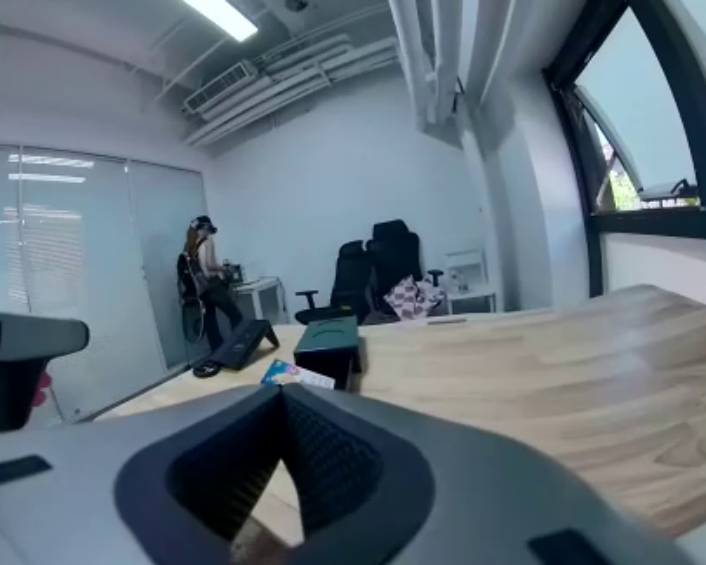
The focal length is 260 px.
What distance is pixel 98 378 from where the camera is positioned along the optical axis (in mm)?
1617

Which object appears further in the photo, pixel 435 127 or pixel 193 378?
pixel 435 127

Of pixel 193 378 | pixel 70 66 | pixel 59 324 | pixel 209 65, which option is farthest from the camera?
pixel 209 65

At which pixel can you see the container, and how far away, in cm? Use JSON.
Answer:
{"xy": [331, 338], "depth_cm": 65.7}

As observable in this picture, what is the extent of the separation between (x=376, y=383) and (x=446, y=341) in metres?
0.246

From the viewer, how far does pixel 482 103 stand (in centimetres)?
190.2

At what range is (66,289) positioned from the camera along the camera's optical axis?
1.410 meters

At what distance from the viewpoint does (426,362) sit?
23.79 inches

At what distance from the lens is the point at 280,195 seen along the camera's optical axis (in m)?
2.955

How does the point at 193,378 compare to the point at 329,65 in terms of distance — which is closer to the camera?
the point at 193,378

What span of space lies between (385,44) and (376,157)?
1.104 m

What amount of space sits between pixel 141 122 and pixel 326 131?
7.281 ft

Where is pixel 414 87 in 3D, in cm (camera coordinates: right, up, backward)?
(49.9, 133.6, -160.4)

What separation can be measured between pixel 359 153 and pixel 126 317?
2954 millimetres

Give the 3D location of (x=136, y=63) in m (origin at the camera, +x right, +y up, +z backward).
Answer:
(-2.168, 2.359, -1.612)

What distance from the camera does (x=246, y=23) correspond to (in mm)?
1322

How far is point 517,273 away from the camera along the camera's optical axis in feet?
7.238

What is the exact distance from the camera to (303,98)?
268.3 centimetres
